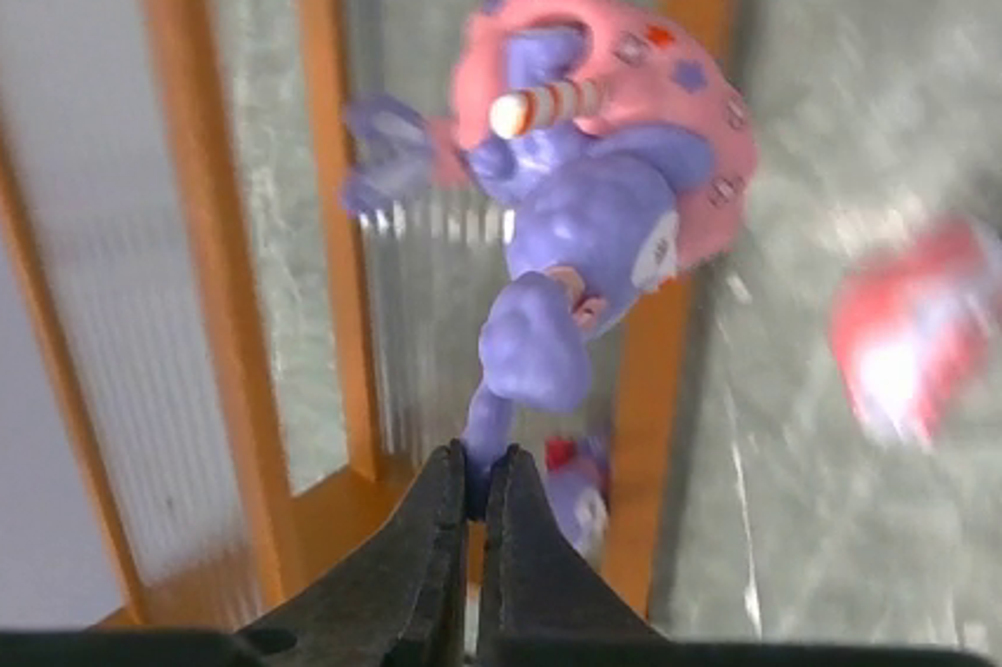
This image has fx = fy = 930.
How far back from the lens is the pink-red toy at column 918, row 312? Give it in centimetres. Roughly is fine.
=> It's about 22 centimetres away.
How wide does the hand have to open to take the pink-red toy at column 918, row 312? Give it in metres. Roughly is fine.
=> Maybe 0.04 metres.
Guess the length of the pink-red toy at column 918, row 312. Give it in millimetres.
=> About 57 millimetres, I think.
